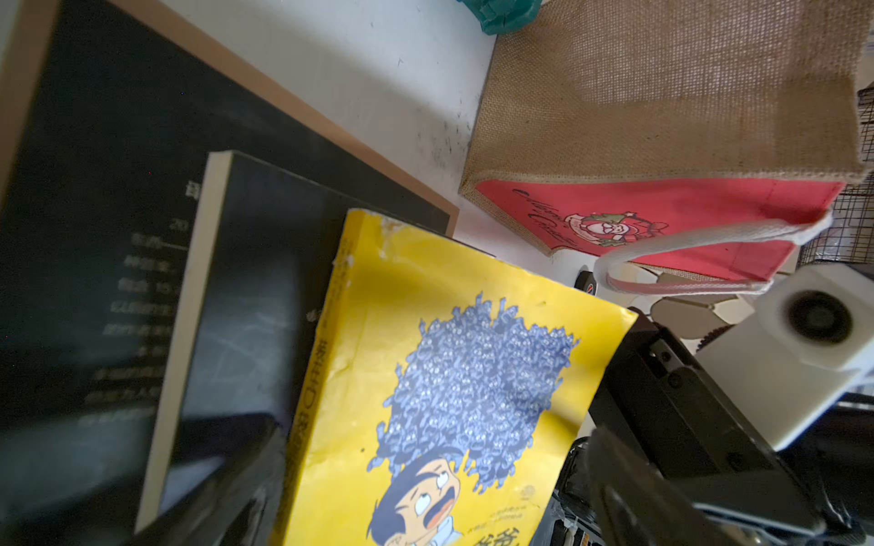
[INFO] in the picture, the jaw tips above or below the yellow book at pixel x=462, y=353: below
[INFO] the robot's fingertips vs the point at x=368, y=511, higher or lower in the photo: higher
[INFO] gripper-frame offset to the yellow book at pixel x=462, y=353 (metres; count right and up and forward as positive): (0.010, 0.013, 0.025)
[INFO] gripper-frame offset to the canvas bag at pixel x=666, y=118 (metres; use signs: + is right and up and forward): (0.171, 0.082, 0.186)
